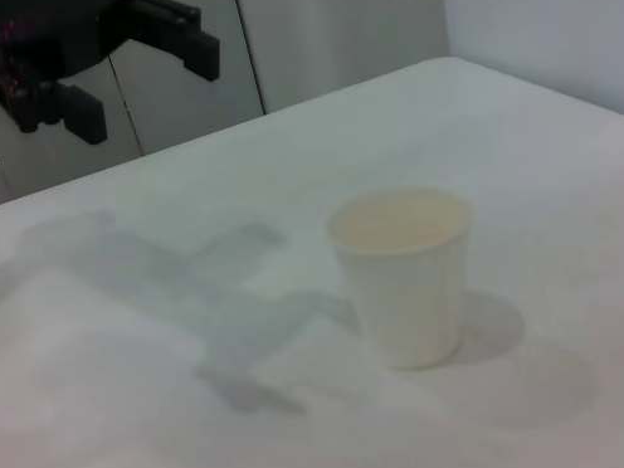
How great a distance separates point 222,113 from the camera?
1623mm

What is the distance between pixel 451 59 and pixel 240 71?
0.842 m

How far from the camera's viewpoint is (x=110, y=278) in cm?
55.3

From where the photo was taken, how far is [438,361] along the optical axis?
1.356ft

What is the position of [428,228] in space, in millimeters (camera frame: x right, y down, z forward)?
(61, -3, 404)

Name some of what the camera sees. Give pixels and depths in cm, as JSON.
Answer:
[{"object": "cup", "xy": [403, 274], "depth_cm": 36.8}]

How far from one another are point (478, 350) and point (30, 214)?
43.5cm

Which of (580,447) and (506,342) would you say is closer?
(580,447)

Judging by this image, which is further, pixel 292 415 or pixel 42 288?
pixel 42 288

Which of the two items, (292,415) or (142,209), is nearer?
(292,415)

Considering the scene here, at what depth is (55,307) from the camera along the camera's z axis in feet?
1.746

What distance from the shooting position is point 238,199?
0.627m

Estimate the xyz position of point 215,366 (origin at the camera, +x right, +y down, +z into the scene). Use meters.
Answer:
(-0.056, 0.078, 0.444)

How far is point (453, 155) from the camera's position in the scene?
24.51 inches

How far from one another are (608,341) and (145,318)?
11.02 inches

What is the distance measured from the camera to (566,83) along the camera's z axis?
2.211 feet

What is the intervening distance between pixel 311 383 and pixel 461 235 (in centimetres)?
11.9

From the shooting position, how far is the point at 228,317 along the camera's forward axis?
0.485 metres
